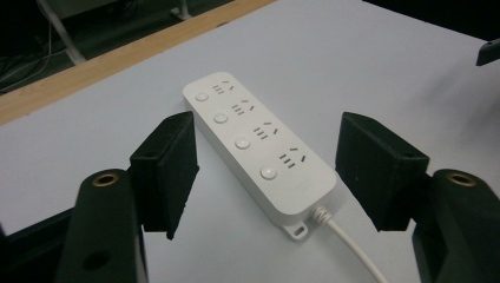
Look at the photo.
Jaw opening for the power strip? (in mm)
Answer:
72
